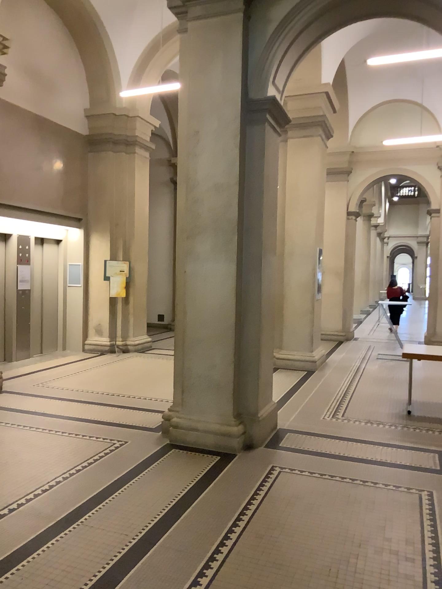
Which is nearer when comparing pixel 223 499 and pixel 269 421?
pixel 223 499

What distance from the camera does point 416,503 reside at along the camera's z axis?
342 centimetres

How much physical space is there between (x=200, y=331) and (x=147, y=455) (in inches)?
46.9

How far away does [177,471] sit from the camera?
389 centimetres

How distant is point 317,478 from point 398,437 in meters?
1.32

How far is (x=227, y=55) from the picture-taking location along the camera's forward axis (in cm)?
443

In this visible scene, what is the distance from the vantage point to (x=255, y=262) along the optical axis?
179 inches

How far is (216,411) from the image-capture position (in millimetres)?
4547

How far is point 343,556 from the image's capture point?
9.14ft

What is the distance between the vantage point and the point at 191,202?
15.1ft

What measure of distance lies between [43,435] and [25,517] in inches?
60.6

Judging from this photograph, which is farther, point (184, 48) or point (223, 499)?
point (184, 48)

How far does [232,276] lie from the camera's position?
4457 mm

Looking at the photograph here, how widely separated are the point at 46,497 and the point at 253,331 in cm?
219

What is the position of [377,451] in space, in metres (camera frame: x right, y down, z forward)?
(1.42, 1.47, 4.41)

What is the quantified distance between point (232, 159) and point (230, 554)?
315 cm

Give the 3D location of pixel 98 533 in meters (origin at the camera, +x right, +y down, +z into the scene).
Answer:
(-0.73, 1.49, 2.96)

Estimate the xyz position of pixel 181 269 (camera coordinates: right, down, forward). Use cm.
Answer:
(-37, -18, 470)

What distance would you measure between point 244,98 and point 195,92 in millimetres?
469

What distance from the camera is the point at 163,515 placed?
320 centimetres
